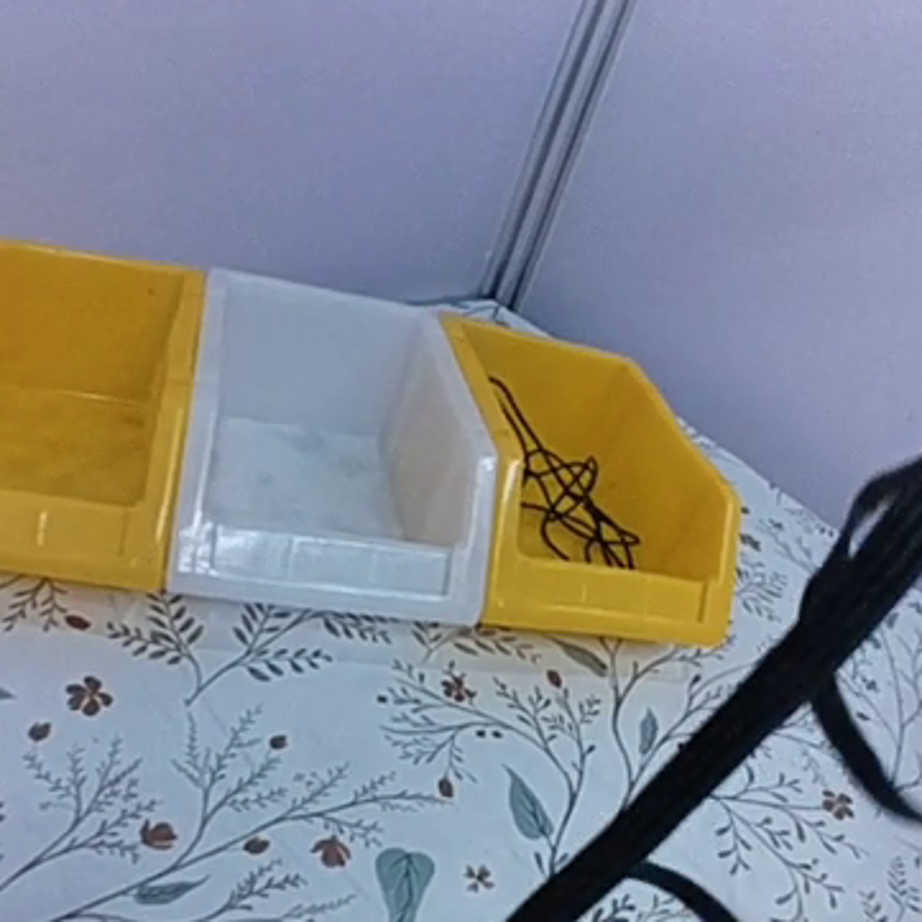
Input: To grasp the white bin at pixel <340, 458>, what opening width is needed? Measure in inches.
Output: 4.6 inches.
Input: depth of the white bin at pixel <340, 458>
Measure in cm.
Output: 44.5 centimetres.
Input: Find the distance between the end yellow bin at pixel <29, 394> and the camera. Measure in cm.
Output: 40.0 centimetres.
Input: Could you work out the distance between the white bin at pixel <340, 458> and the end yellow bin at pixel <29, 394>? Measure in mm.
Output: 166 millimetres.
